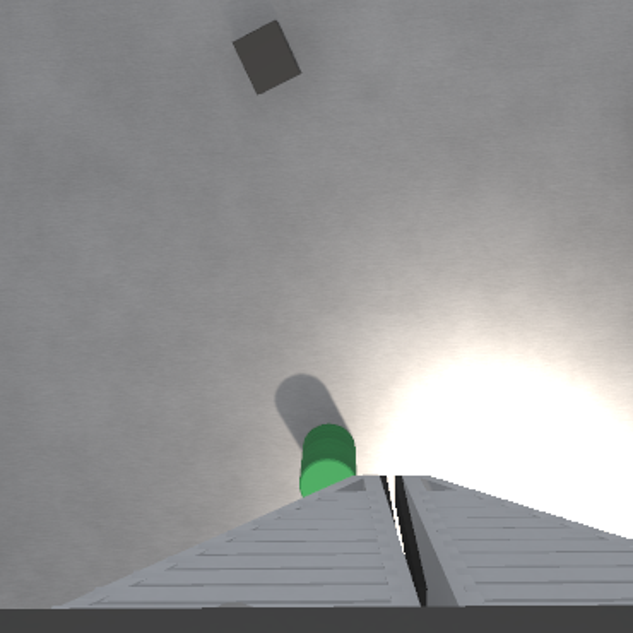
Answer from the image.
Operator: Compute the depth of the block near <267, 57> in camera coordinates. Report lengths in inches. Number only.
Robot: 15
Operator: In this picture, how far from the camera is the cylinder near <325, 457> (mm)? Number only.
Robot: 421
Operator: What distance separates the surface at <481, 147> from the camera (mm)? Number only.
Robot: 423
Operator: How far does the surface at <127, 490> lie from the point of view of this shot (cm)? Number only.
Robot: 48
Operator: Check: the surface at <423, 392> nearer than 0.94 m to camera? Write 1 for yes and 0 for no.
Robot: 1
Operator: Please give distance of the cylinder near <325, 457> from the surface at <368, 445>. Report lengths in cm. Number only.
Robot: 5
